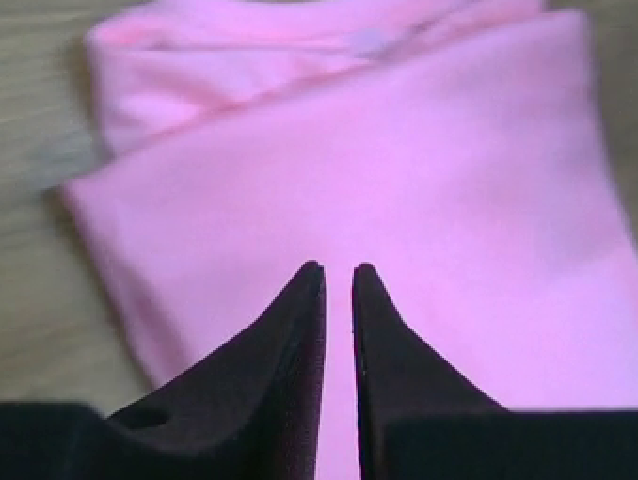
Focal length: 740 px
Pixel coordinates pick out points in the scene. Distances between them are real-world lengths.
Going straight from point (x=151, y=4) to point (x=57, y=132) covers 5.2 centimeters.
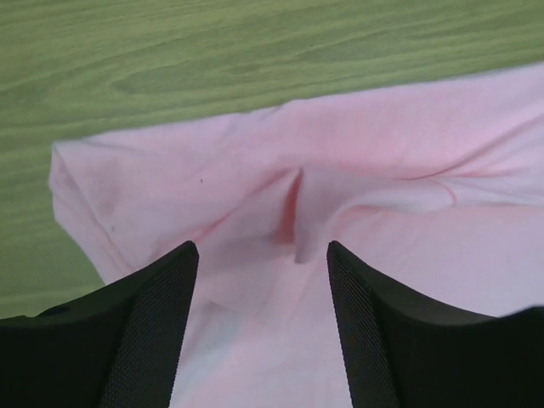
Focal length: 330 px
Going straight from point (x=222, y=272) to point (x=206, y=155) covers 7.7 centimeters.
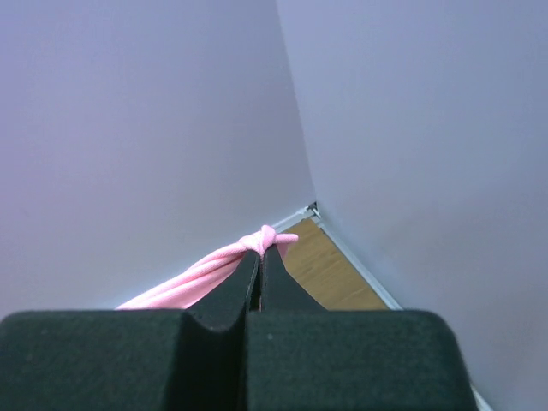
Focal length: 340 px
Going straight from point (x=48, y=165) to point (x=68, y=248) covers 18.9 centimeters.
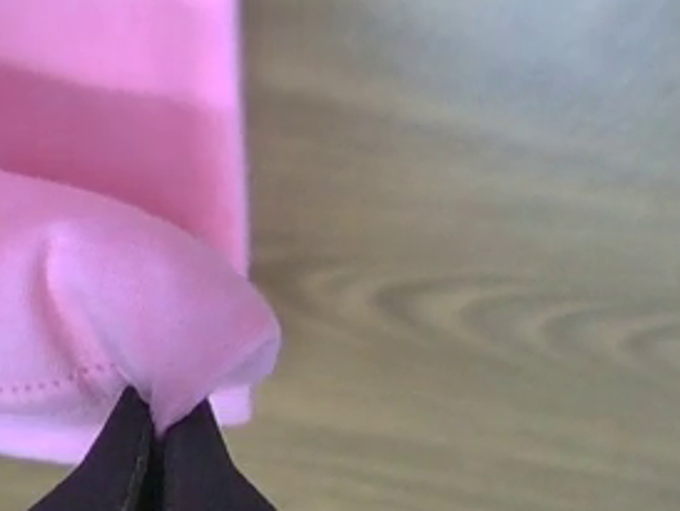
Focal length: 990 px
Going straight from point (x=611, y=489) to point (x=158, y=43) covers 17.0 centimeters.
